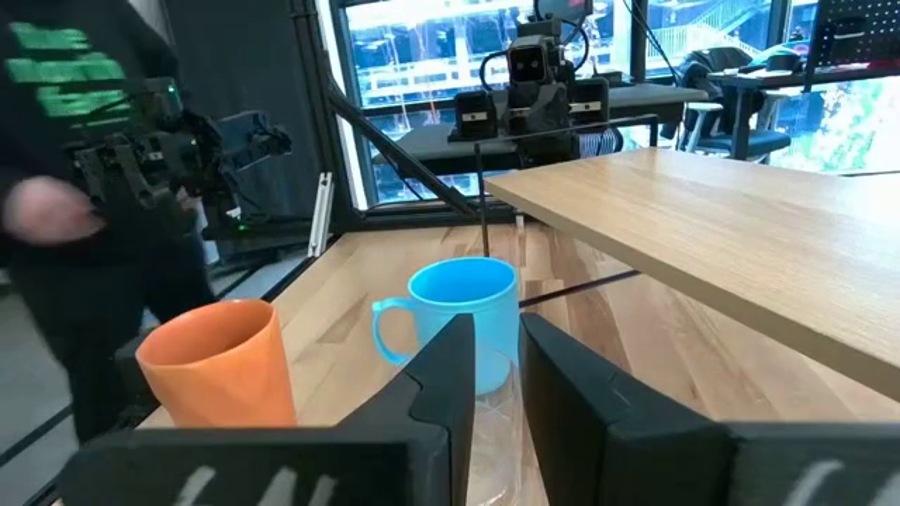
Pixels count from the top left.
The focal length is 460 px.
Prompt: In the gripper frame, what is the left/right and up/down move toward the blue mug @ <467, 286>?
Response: Left: 0.1 inches and down: 4.4 inches.

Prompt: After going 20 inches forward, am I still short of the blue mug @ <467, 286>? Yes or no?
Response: No.

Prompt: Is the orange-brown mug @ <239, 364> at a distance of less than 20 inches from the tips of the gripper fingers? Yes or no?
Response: Yes.

